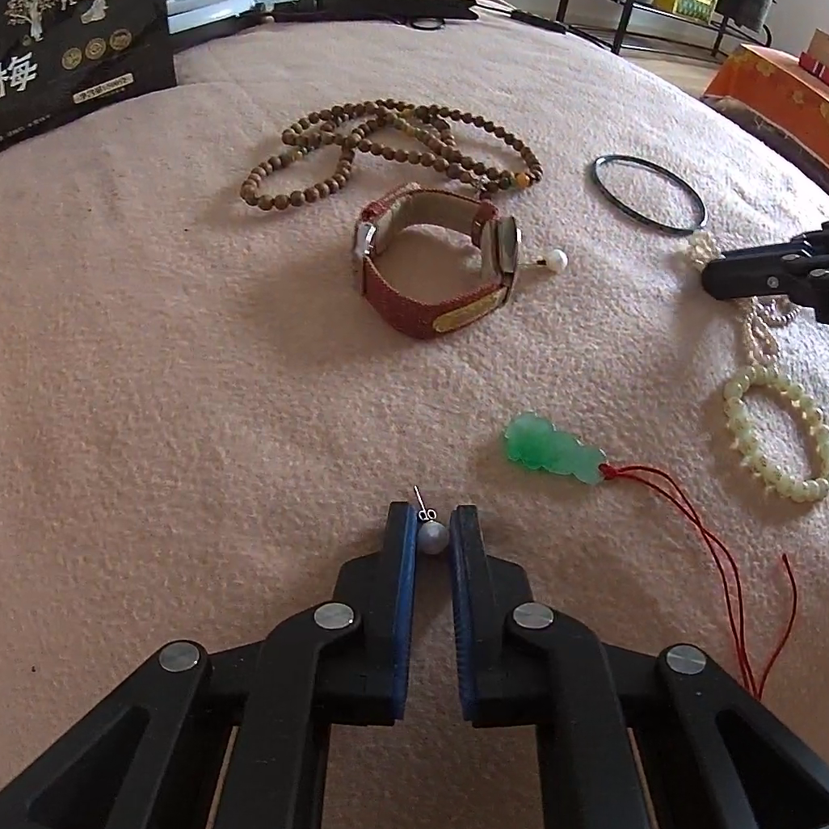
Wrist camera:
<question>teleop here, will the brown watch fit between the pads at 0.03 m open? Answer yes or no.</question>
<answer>No</answer>
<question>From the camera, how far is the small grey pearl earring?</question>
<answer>About 0.121 m</answer>
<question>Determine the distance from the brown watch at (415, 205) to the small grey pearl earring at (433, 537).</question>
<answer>About 0.121 m</answer>
